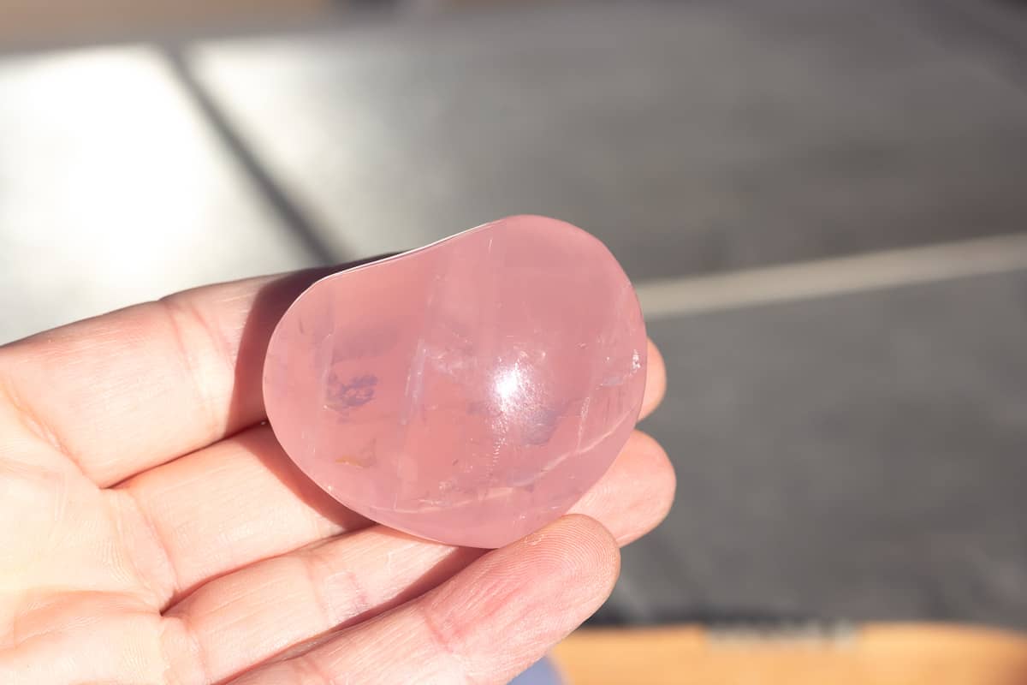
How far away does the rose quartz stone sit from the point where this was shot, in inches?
7.9
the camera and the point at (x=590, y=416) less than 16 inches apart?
Yes.
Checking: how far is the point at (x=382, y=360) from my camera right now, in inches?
8.0
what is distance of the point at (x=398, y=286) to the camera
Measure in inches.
8.2
